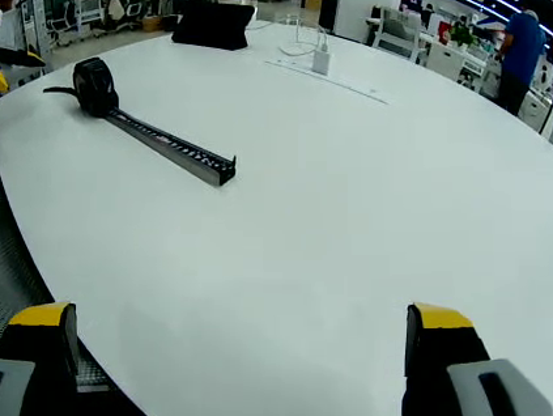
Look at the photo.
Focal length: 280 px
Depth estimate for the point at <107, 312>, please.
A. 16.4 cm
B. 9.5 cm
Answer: A
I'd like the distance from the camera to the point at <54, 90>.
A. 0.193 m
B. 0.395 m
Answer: B
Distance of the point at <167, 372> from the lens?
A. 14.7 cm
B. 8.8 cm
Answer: A
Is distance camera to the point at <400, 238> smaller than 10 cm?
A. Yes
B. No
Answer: B
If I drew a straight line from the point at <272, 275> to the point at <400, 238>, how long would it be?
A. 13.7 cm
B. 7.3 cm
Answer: A
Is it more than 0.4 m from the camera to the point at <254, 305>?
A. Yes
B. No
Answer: B
